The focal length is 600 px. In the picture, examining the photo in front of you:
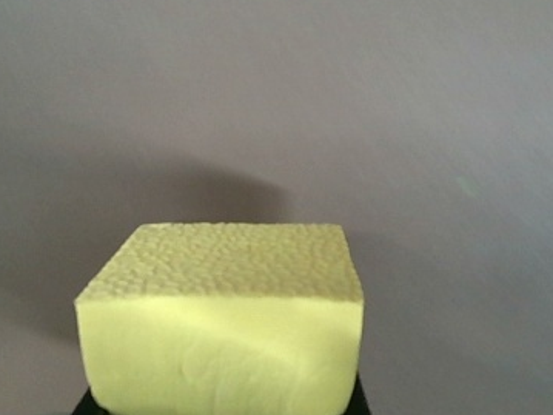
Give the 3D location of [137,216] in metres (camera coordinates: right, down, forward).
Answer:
(-0.048, 0.003, 0.206)

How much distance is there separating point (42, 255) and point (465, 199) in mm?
149

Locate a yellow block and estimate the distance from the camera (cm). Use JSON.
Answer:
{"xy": [225, 344], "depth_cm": 12.5}

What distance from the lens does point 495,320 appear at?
8.74 inches

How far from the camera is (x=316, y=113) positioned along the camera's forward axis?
0.20m

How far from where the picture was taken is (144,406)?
0.13m

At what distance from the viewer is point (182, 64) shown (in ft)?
0.63

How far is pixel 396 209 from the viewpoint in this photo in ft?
0.69

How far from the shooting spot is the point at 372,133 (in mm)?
202

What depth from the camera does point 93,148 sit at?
19.9cm

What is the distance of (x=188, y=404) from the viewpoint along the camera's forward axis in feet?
0.42

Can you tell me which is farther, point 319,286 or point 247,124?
point 247,124

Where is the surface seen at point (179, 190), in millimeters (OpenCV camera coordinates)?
(-33, -6, 204)

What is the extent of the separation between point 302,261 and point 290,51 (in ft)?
0.26

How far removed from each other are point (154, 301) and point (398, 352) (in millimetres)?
127

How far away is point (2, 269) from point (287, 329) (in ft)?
0.43

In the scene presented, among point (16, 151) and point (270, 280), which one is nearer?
point (270, 280)
